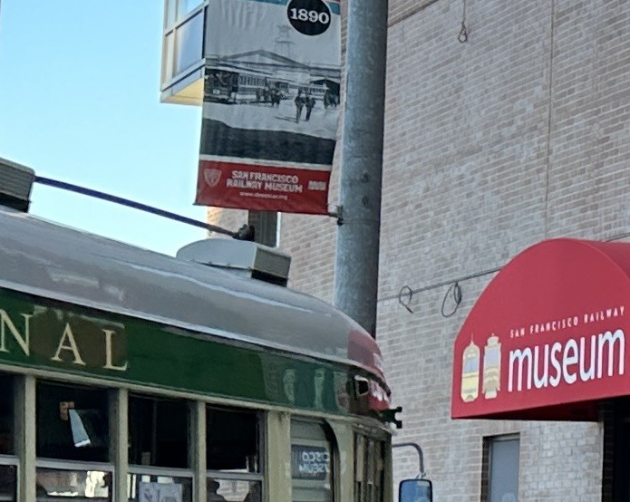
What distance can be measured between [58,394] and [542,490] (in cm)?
1133

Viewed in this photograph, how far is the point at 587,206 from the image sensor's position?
16.3 m

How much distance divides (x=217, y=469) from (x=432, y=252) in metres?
12.4

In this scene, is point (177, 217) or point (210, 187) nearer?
point (177, 217)

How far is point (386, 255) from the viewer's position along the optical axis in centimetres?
2009

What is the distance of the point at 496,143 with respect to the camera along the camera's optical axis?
18.0 metres

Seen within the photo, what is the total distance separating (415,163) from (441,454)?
3023 millimetres

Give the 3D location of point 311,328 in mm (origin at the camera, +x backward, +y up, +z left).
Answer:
(-7764, -309, 14)

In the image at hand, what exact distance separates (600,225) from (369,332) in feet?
19.6

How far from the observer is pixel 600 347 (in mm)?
13542

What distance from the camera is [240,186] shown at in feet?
37.5

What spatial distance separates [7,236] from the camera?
5.65 meters

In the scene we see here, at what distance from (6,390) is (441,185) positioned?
13754 mm

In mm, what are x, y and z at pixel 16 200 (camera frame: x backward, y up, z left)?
(-6056, 155, 922)

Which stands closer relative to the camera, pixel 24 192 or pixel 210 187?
pixel 24 192

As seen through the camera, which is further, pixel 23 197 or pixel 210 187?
pixel 210 187

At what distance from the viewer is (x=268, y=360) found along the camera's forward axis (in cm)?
727

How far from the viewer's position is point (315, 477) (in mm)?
7750

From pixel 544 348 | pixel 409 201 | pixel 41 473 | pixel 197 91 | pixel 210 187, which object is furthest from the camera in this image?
pixel 197 91

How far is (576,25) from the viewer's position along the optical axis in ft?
55.1

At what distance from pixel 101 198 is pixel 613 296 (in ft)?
22.6

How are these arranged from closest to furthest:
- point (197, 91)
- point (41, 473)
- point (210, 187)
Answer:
point (41, 473) → point (210, 187) → point (197, 91)

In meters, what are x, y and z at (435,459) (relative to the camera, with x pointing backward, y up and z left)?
(-18.72, -2.01, -1.16)
